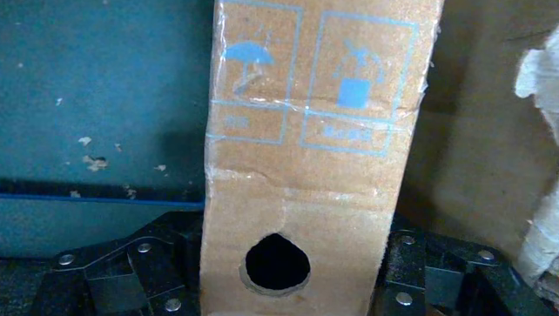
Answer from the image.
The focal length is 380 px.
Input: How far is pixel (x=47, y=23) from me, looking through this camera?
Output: The camera is 21.0cm from pixel (x=47, y=23).
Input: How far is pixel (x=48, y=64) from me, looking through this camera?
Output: The camera is 21.5cm from pixel (x=48, y=64).
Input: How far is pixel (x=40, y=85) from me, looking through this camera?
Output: The camera is 21.7cm from pixel (x=40, y=85).
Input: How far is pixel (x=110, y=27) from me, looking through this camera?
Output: The camera is 21.6cm from pixel (x=110, y=27).
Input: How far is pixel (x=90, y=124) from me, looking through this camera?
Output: The camera is 22.6cm from pixel (x=90, y=124).
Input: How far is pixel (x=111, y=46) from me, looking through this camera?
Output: The camera is 21.9cm from pixel (x=111, y=46).
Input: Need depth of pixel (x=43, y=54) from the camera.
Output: Roughly 21.3cm from the viewpoint.
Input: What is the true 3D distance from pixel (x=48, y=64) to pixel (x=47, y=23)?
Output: About 2.3cm.
